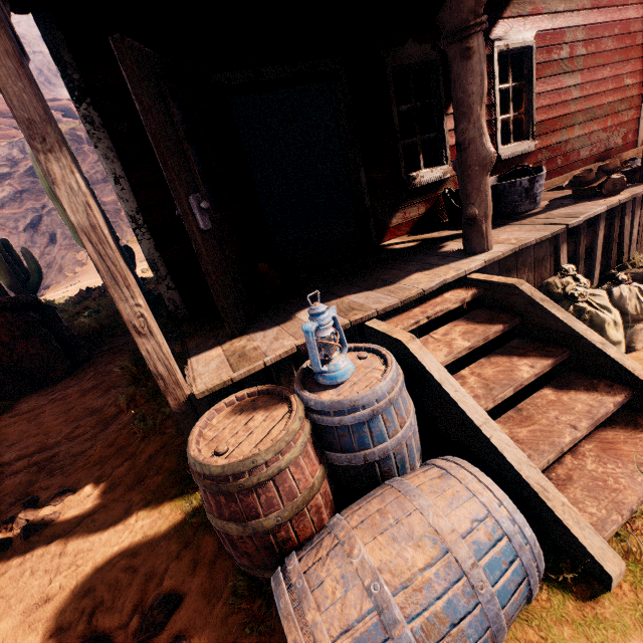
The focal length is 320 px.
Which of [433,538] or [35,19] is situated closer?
[433,538]

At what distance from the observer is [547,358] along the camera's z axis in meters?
2.34

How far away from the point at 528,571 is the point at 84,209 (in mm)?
2699

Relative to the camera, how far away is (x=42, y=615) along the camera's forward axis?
76.2 inches

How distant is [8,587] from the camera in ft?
7.13

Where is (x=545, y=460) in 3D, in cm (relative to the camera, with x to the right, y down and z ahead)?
(126, 79, 182)

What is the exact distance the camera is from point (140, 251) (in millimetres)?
22516

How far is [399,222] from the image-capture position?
4.86 meters

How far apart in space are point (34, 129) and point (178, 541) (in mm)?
2538

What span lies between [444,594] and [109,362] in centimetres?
641

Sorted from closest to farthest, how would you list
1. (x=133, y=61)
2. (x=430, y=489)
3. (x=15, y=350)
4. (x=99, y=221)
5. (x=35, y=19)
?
(x=430, y=489)
(x=99, y=221)
(x=133, y=61)
(x=35, y=19)
(x=15, y=350)

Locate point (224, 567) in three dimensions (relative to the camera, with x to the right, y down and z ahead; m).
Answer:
(-0.59, 1.48, 1.94)

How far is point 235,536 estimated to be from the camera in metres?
1.53

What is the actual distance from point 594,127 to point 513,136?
142 cm

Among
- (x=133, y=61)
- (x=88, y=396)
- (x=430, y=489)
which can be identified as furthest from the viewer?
(x=88, y=396)

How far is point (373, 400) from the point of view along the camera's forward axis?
5.36ft

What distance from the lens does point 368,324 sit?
259cm

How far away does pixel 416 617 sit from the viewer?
111cm

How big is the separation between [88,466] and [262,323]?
226cm

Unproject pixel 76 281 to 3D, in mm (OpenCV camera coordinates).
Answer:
(-15052, -2442, 19781)

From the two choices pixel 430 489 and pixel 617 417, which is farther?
pixel 617 417

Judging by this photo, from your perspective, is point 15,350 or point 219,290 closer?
point 219,290

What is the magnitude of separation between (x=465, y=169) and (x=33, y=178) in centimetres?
3583
